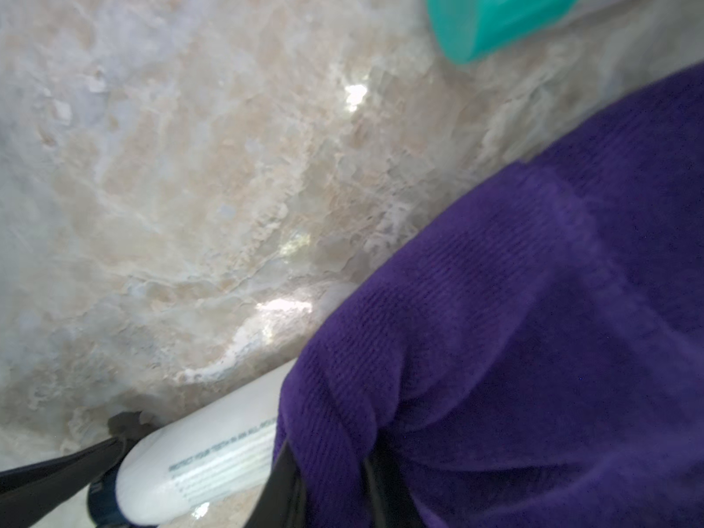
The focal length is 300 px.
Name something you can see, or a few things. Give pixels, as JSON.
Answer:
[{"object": "green cap", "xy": [496, 27]}]

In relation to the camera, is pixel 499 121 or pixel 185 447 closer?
pixel 499 121

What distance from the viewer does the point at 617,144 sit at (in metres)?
0.075

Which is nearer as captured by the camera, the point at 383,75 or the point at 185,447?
the point at 383,75

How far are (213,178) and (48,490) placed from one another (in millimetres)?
121

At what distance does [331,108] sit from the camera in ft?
0.285

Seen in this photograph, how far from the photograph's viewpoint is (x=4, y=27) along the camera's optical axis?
87mm

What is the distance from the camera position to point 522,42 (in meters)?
0.077

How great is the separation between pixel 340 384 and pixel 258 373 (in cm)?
6.2

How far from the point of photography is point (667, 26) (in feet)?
0.241

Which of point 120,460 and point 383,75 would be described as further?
point 120,460

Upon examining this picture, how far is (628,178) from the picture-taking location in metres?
0.075

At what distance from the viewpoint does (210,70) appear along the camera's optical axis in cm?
8.6

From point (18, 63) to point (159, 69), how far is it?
0.156ft

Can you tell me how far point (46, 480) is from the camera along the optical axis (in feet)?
0.341

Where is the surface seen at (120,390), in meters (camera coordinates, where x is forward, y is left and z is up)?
(0.134, 0.107, -0.055)

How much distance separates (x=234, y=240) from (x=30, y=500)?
0.363 feet

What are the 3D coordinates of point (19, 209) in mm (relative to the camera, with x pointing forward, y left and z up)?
(107, 125, 19)
